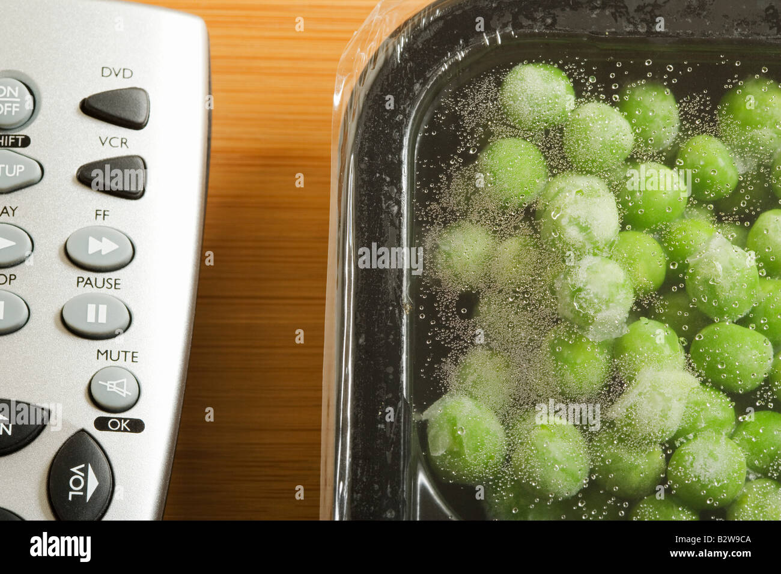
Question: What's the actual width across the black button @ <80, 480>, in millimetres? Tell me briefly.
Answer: 8mm or so.

